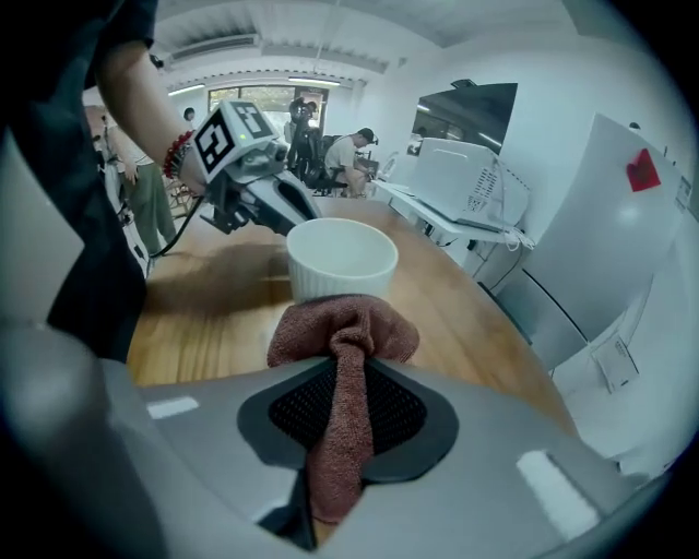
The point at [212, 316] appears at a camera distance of 154mm.
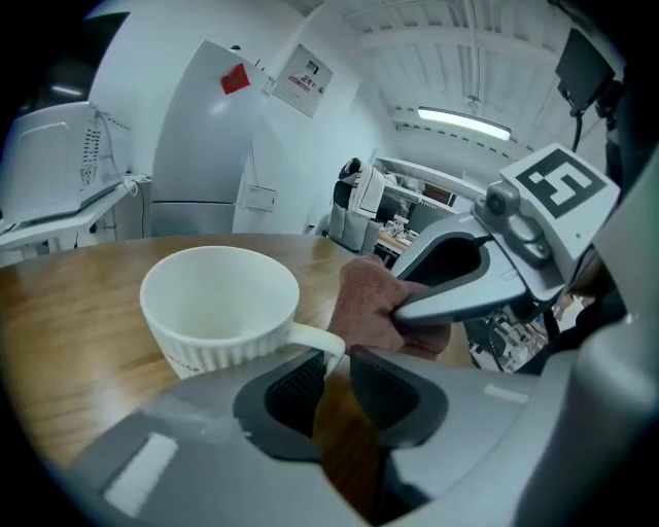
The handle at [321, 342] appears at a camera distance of 97mm.
